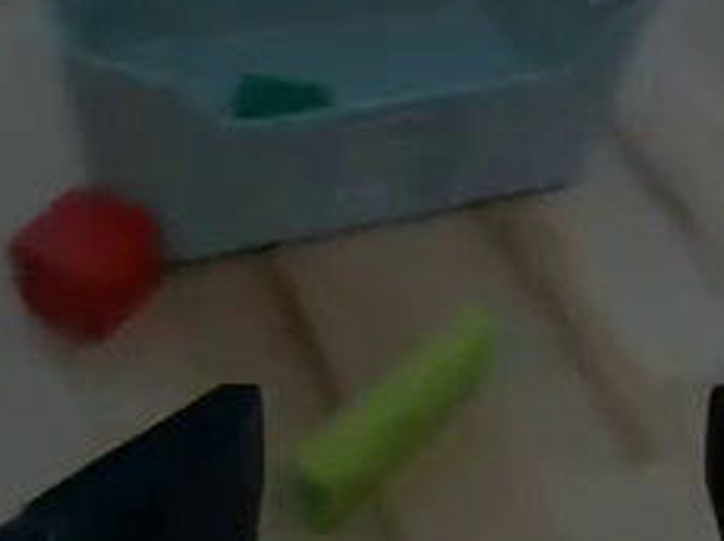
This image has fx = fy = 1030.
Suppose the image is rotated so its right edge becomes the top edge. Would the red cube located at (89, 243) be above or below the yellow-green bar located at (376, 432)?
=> below
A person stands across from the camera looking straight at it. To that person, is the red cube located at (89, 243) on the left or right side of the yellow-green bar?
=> right
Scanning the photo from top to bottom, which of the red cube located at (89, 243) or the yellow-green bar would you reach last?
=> the yellow-green bar
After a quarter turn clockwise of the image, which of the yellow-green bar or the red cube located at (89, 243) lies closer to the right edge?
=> the red cube
